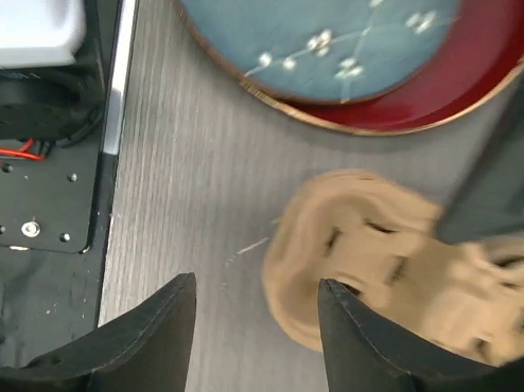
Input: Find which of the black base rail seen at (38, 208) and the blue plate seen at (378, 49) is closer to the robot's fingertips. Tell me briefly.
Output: Looks like the black base rail.
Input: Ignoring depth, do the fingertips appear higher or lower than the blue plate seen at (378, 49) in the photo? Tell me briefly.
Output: In the photo, the fingertips appear lower than the blue plate seen at (378, 49).
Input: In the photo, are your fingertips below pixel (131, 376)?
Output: No.
